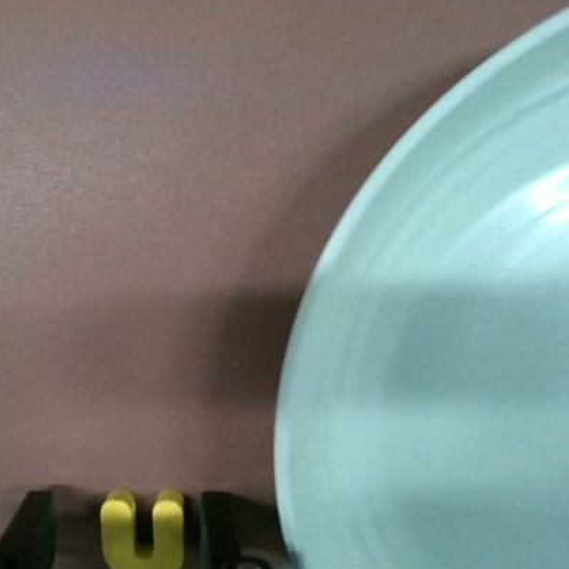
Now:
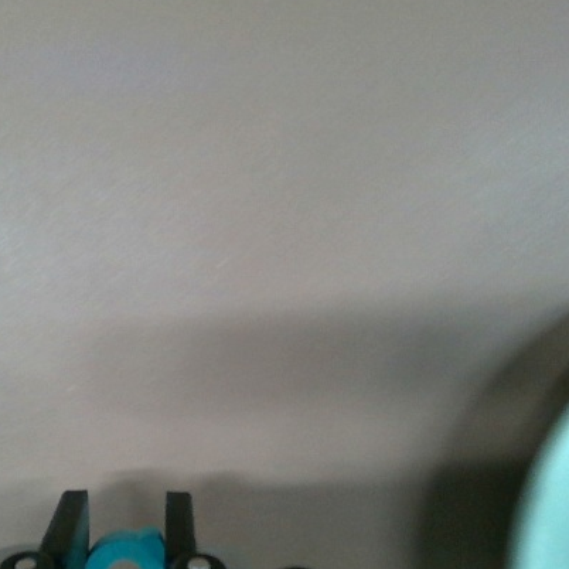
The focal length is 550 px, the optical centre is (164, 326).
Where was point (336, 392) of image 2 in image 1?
[119, 185]
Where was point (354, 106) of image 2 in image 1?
out of view
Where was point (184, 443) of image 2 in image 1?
out of view
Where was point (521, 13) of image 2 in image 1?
out of view
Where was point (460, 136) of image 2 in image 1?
out of view
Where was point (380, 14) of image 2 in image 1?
out of view
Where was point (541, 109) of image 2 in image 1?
out of view
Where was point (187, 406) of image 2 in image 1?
out of view
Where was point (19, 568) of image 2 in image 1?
on the gripper
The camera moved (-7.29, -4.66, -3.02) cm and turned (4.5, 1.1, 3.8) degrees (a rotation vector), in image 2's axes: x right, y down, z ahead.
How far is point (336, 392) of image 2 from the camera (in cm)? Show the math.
Same point in image 1: (119, 185)
Lens distortion: small
With the camera's turn undone = (119, 185) rotated by (-4.5, -1.1, -3.8) degrees = (101, 234)
Shift in x = 101 − 336 = -235 px
Pixels from centre = 101 − 164 = -63 px
Depth = (focal length × move right − pixels from centre × move ahead) ÷ shift = (550 × (-7.29) − (-63) × (-3.02)) ÷ (-235) = (-4009.5 − 190.26) ÷ (-235) = -4199.76 ÷ (-235) = 17.9 cm
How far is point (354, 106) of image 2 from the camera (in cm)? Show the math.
Same point in image 1: out of view, so can't triangulate
Depth by eye ≈ 17.3 cm
